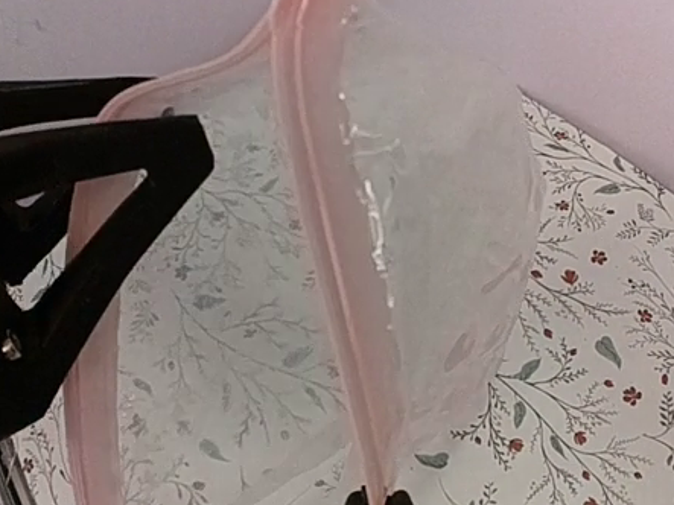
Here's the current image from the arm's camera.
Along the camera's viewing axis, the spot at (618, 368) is 388 millimeters out.
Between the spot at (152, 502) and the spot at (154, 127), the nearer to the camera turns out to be the spot at (154, 127).
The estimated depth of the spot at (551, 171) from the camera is 526 millimeters.
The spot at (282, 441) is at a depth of 398 millimeters.
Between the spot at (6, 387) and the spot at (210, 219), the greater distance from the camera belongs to the spot at (210, 219).
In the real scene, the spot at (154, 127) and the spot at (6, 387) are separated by 64 millimeters, point to point.
